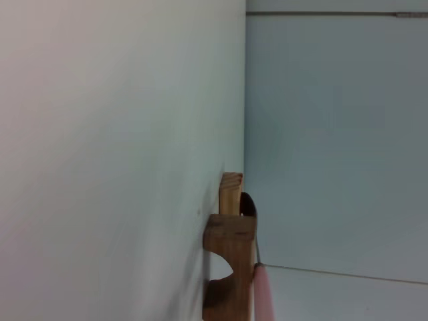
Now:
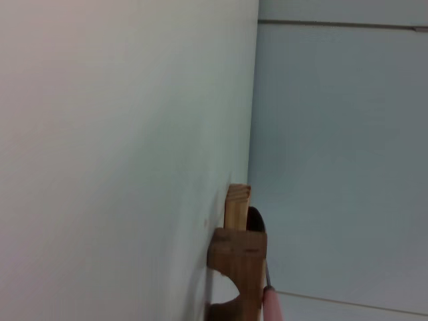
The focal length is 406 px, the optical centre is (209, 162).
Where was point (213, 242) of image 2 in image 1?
[208, 227]
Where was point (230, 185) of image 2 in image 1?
[223, 174]
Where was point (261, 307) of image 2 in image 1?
[252, 282]
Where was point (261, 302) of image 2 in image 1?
[251, 277]
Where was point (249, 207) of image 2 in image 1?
[242, 193]
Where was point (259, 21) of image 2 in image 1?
[248, 13]
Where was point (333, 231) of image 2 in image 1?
[326, 209]
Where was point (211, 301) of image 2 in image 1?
[210, 278]
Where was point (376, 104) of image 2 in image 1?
[363, 88]
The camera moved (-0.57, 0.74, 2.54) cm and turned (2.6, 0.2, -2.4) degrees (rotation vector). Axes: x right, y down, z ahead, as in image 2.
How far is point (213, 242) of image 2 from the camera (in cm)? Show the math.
In image 1: (208, 227)
Lens distortion: small
Without the rotation = (208, 227) rotated by (-2.6, -0.2, 2.4) degrees = (203, 246)
Shift in x = 203 - 213 = -10 px
Pixels from centre = 203 - 209 = -6 px
Depth = (focal length × move right - pixels from centre × move ahead) / shift = (406 × (-0.57) - (-6) × 2.54) / (-10) = (-231.42 - (-15.24)) / (-10) = -216.18 / (-10) = 21.6 cm
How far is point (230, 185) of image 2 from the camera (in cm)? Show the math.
In image 1: (223, 174)
Lens distortion: small
Without the rotation = (223, 174) rotated by (-2.6, -0.2, 2.4) degrees = (221, 193)
Shift in x = 221 - 230 = -9 px, too small to triangulate
Estimated depth ≈ 29.2 cm
